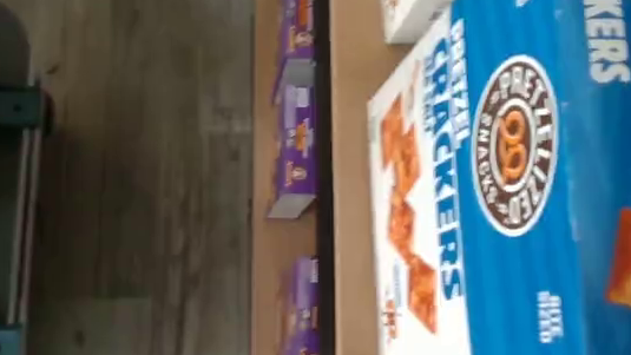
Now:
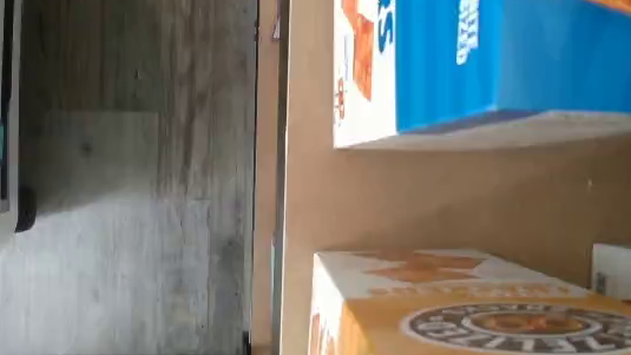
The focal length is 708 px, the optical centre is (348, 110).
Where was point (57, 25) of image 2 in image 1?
[55, 214]
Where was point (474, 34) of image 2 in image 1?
[558, 325]
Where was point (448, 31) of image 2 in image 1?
[527, 311]
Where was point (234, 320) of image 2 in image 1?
out of view
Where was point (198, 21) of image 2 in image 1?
[192, 204]
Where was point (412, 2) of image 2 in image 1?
[483, 273]
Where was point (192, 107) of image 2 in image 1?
[186, 290]
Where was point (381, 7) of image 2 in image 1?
[445, 261]
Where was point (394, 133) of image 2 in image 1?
out of view
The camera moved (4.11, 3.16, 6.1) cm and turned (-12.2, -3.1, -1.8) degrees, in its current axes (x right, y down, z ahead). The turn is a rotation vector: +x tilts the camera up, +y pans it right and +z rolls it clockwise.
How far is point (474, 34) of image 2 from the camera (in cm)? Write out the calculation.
Match in image 1: (558, 325)
Lens distortion: small
Without the rotation = (558, 325) rotated by (12.2, 3.1, 1.8) degrees = (586, 177)
Parallax in y = 177 - 34 = 143 px
Pixels from centre = 177 - 110 = 67 px
Depth = (focal length * move down - pixels from centre * move ahead) / parallax = (708 * 3.16 - 67 * 6.1) / 143 = (2237.28 - 408.7) / 143 = 1828.58 / 143 = 12.8 cm
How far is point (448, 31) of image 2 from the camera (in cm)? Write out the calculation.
Match in image 1: (527, 311)
Lens distortion: small
Without the rotation = (527, 311) rotated by (12.2, 3.1, 1.8) degrees = (557, 163)
Parallax in y = 163 - 31 = 132 px
Pixels from centre = 163 - 110 = 53 px
Depth = (focal length * move down - pixels from centre * move ahead) / parallax = (708 * 3.16 - 53 * 6.1) / 132 = (2237.28 - 323.3) / 132 = 1913.98 / 132 = 14.5 cm
